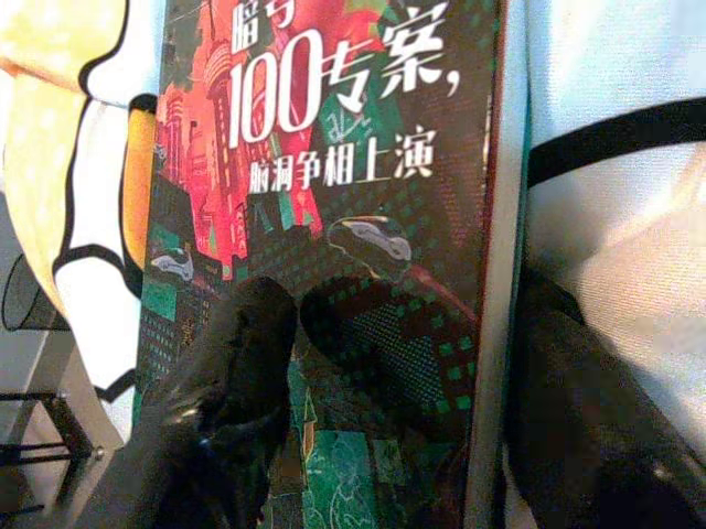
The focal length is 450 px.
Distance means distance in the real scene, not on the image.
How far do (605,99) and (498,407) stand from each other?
58mm

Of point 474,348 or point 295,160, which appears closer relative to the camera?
point 474,348

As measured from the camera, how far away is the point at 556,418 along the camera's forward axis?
67 mm

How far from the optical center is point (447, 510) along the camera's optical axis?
3.03 inches

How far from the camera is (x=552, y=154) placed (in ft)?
0.28

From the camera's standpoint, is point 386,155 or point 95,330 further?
point 95,330

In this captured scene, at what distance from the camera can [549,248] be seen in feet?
0.29

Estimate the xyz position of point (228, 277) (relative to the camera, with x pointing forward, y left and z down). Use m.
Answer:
(0.126, 0.035, 0.005)

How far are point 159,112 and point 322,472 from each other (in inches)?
5.32

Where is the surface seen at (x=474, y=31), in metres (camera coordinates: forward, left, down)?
(0.069, -0.019, -0.036)

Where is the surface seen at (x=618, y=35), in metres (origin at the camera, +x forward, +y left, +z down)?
(0.078, -0.047, -0.039)

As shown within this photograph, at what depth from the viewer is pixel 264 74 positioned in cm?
11.1

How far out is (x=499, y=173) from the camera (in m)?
0.07

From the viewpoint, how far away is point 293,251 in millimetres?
104

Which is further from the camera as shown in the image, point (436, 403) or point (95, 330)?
point (95, 330)

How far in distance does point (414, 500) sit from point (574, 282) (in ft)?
0.17

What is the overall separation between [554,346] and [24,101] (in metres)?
0.29

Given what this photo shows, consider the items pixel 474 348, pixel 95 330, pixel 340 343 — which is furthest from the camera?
pixel 95 330

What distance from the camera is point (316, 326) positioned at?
0.334ft

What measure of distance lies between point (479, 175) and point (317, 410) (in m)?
0.07

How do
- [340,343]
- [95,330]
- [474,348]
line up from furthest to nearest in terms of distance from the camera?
[95,330], [340,343], [474,348]

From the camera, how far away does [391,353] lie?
8.6cm

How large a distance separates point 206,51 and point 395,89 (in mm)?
83
